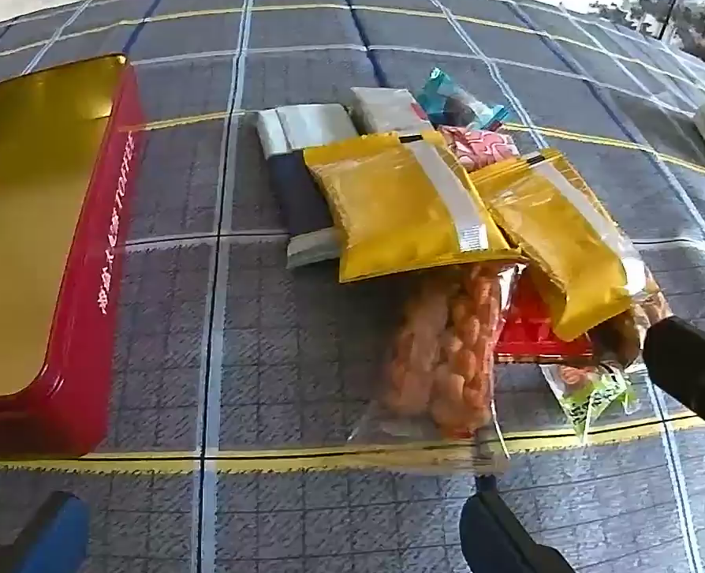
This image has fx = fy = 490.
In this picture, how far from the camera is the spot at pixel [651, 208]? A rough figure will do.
291 millimetres.
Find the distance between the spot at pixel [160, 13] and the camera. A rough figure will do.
427 millimetres.
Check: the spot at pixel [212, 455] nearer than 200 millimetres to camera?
Yep.
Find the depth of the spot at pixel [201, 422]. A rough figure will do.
170 millimetres.
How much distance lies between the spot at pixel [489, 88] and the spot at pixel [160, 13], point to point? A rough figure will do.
335 millimetres.
